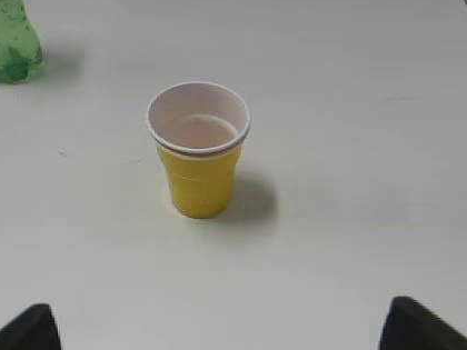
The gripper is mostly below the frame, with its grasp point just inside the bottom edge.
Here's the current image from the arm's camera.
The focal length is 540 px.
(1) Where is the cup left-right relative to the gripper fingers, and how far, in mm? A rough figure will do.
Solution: left: 13
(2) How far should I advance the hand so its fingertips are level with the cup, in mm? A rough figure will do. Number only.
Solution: 300
